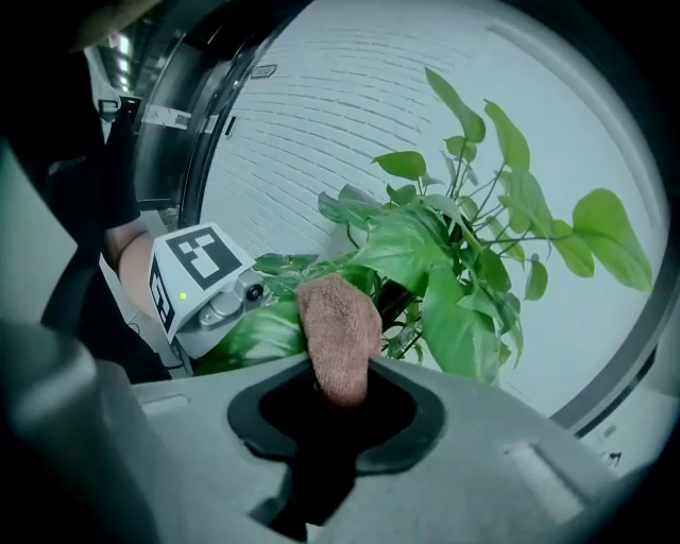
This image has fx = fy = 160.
Which is farther away in this picture, the spot at pixel x=285, y=387 or the spot at pixel x=415, y=193? the spot at pixel x=415, y=193
Which one's further back, the spot at pixel x=239, y=198 or the spot at pixel x=449, y=250? the spot at pixel x=239, y=198
Less than 31 cm between the lens and the spot at pixel x=342, y=231? True or false? false
What's the range from the camera to the spot at pixel x=313, y=146? about 63.4 cm
What's the z-distance of the spot at pixel x=343, y=163 from the camera? about 61.5 cm
What's the spatial distance between the spot at pixel x=449, y=250 and the spot at pixel x=342, y=231? about 57.4 cm
Let me check the distance from the spot at pixel x=415, y=193 to the spot at pixel x=313, y=146. about 57.3 cm
